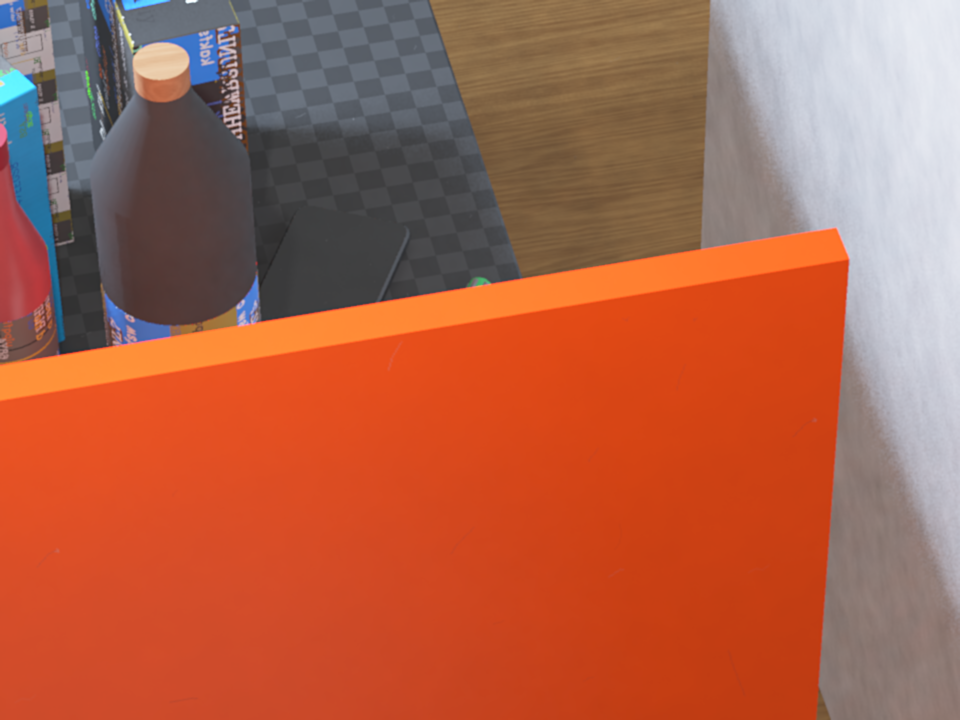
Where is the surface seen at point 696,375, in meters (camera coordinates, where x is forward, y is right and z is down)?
(1.821, 0.094, 0.007)

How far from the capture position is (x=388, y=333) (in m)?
1.76

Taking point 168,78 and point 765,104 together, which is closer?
point 168,78

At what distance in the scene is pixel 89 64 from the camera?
2.60 m

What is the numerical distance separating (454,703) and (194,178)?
0.44 meters

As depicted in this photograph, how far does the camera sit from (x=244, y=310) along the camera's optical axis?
2351 mm

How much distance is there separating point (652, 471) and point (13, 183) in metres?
0.69

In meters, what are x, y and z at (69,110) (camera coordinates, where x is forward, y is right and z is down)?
(2.689, -0.262, -0.159)

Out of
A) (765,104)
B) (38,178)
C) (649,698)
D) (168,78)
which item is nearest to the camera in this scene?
(649,698)

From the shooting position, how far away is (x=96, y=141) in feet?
8.68

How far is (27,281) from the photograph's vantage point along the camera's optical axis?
93.67 inches

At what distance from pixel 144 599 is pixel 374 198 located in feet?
2.68

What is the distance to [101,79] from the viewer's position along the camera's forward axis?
2.56m

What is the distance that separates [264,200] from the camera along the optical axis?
262.8cm

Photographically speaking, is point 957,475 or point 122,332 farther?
point 957,475

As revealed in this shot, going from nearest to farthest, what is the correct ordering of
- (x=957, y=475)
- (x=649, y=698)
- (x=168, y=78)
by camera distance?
1. (x=649, y=698)
2. (x=168, y=78)
3. (x=957, y=475)

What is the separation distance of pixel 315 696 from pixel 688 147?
77.73 inches

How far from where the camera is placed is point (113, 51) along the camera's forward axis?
2.49m

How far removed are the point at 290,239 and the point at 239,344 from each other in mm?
835

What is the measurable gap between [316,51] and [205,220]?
0.47 m

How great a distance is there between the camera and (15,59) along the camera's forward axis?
2486 mm

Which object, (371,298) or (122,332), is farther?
(371,298)

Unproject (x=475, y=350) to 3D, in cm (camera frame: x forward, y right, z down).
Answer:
(177.9, -0.2, -0.4)
